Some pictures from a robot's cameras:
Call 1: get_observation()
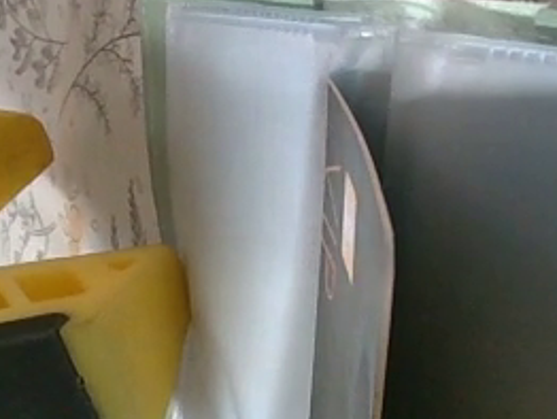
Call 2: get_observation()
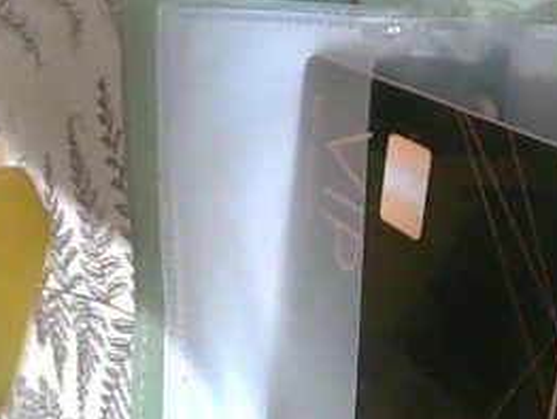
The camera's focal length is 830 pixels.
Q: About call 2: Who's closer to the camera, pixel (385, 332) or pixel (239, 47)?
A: pixel (385, 332)
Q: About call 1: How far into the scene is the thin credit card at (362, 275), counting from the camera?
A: Close to 10.3 cm.
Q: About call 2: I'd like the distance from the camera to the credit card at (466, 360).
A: Close to 9.2 cm.
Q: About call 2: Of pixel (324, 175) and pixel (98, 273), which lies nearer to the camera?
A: The closer one is pixel (324, 175).
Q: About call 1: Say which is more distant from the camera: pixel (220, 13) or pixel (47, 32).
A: Pixel (47, 32) is further away.
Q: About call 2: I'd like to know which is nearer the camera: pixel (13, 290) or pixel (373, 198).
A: Pretty sure it's pixel (373, 198).
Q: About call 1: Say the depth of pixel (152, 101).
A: That's 17.7 cm.
